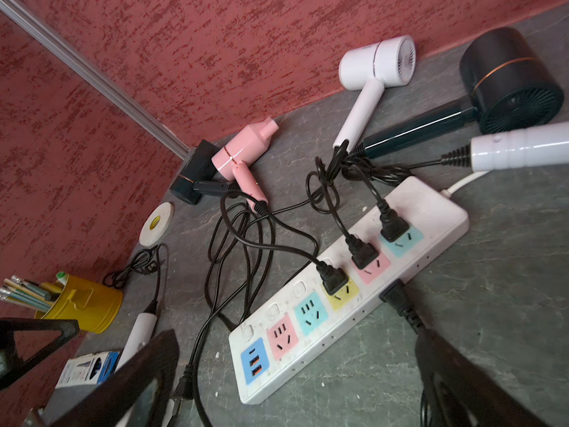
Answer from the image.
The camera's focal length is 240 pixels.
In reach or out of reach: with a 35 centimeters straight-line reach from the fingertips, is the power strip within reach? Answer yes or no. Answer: Yes.
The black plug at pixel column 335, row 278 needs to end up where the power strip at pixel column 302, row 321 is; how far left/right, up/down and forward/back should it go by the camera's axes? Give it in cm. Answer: 3.5 centimeters to the left, 4.8 centimeters down and 1.1 centimeters forward.
